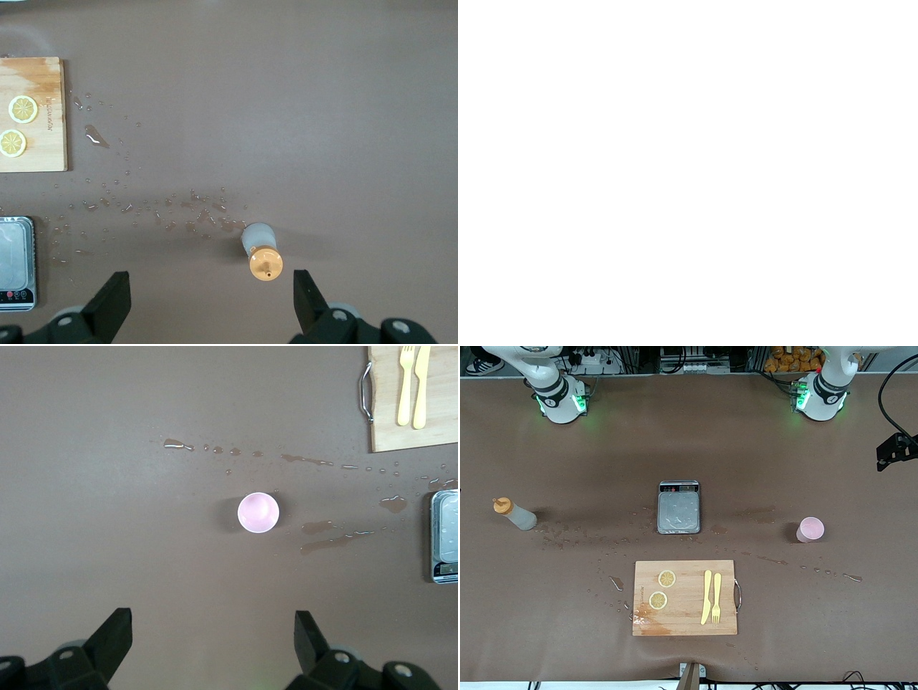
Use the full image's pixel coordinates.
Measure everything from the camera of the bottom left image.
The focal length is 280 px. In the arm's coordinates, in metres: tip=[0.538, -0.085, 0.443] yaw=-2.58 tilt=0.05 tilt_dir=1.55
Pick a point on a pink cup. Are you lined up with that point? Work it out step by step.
Pink cup: at (258, 513)
Going straight down, the gripper lands at: (231, 523)
Error right in the image ≈ 0.056 m
Error up in the image ≈ 0.024 m
Image right, in the arm's axes = (cos(yaw), sin(yaw)) = (cos(-2.58), sin(-2.58)) = (-0.846, -0.533)
Image up, in the arm's axes = (-sin(yaw), cos(yaw)) = (0.533, -0.846)
Move = error right × image right + error up × image up = 0.056 × (-0.846, -0.533) + 0.024 × (0.533, -0.846) = (-0.035, -0.050) m
Target = tip + move = (0.538, -0.085) + (-0.035, -0.050) = (0.503, -0.135) m
Distance to move = √((-0.035)² + (-0.050)²) = 0.061 m
Lined up (within 0.02 m)? 0.061 ≥ 0.02, so no
